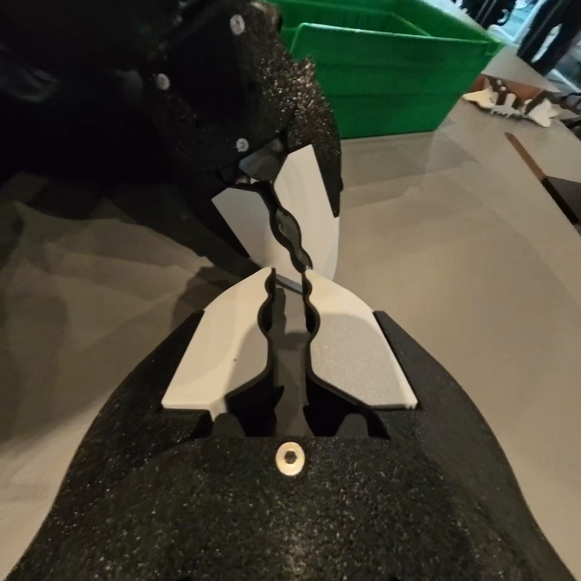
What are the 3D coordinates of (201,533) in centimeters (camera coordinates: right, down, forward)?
(-1.4, 3.9, 3.9)

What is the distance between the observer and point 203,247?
0.641ft

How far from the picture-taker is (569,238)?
0.288 metres

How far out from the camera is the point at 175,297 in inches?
6.69

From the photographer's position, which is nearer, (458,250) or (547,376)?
(547,376)

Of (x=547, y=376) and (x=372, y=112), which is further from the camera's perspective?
(x=372, y=112)

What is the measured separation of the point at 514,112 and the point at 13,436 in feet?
2.437

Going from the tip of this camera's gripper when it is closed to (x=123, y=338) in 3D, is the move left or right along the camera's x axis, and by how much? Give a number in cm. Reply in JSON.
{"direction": "left", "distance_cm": 10.3}

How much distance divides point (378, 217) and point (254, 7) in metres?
0.189

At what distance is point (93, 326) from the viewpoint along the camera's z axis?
5.94 inches

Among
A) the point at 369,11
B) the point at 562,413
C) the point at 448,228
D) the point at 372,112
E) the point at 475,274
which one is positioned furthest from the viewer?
the point at 369,11

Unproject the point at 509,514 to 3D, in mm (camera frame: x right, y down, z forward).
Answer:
(40, 41, 44)

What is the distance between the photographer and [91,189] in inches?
8.13

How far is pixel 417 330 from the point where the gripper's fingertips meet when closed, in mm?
116

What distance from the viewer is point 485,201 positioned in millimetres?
300

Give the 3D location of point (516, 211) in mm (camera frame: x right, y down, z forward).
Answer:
(277, -97, 299)

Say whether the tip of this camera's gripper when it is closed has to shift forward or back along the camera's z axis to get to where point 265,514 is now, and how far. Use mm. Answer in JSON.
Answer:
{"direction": "back", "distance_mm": 101}

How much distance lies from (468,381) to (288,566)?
0.619ft

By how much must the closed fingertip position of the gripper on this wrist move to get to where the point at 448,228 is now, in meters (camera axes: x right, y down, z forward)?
(0.168, -0.056, 0.117)

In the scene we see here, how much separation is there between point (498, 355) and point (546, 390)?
1.48 inches

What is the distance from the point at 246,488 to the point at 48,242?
223 millimetres

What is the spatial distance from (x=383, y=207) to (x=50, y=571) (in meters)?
0.292

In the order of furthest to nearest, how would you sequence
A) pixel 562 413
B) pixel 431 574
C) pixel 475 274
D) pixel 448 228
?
pixel 448 228
pixel 475 274
pixel 562 413
pixel 431 574

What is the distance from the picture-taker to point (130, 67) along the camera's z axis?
0.061 metres

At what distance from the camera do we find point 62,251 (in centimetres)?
17.3

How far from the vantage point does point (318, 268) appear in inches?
6.23

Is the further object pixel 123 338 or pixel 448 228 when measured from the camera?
pixel 448 228
